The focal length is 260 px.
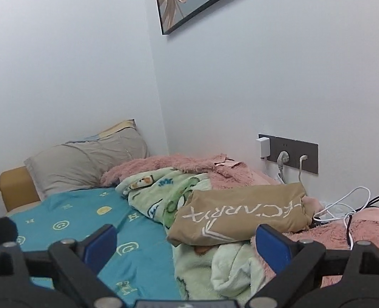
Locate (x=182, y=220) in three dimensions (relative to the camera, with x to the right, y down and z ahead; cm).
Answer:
(-1.4, 13.6, 53.3)

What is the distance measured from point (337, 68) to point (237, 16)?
1.411ft

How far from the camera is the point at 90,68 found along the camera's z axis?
4.919ft

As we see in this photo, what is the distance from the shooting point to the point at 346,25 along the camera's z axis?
486 mm

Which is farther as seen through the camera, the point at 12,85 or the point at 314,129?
the point at 12,85

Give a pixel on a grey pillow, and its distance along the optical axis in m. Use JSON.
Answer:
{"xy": [90, 162], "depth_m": 1.360}

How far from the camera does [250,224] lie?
0.459m

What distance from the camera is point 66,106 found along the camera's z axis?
1.471 m

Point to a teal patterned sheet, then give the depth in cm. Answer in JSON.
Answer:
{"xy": [82, 212], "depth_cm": 107.1}

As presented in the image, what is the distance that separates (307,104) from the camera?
673mm

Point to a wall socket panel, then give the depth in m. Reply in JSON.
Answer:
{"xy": [292, 154], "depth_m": 0.767}

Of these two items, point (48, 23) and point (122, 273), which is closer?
point (122, 273)

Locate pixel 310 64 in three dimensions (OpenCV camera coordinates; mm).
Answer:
(322, -241, 622)

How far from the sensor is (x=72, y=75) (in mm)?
1461

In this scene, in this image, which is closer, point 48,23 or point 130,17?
point 48,23

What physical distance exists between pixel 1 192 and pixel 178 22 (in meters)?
1.333

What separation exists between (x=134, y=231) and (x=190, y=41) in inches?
33.99

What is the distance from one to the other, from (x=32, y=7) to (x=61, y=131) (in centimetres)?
85.2

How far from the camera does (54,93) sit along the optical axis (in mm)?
1429

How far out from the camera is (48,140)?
4.742 ft
